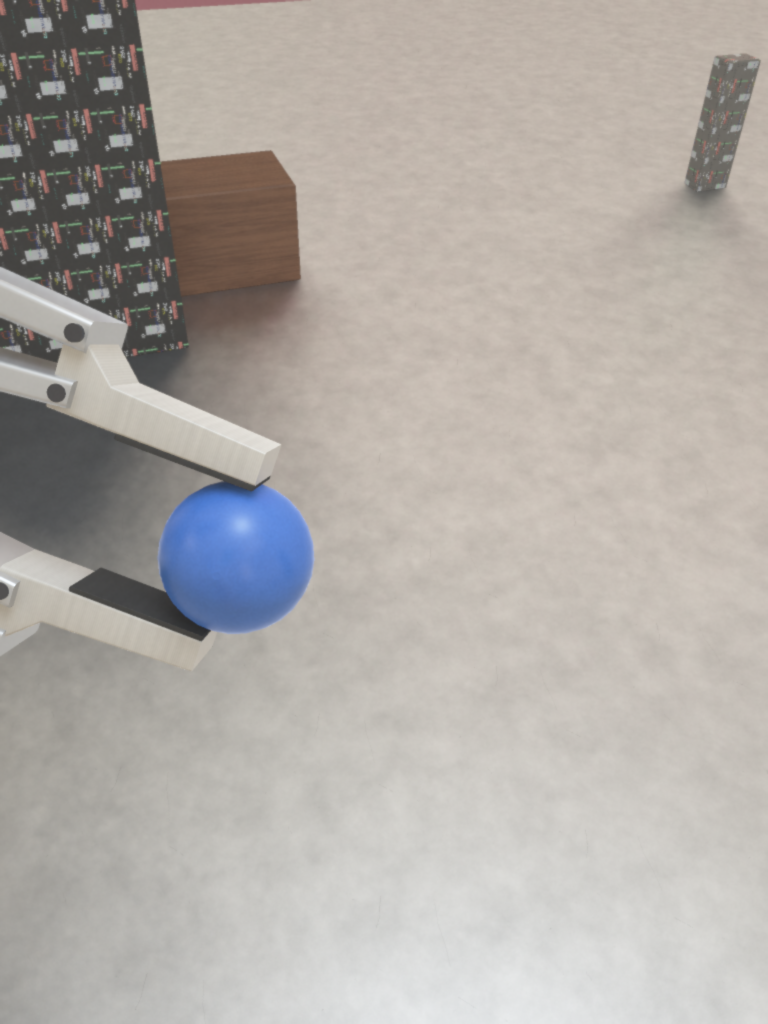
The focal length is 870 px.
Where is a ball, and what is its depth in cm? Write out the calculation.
Position in the image: (235, 557)
Endpoints: (158, 552), (313, 564)
Span in the image = √((313 - 158)² + (564 - 552)²) = 155 px
Real span ≈ 3.8 cm
Distance = focal length × real span / span in the image = 870 × 3.8 / 155 = 21.3 cm
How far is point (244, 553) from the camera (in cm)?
20.7
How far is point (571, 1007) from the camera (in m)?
0.941
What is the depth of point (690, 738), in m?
1.198
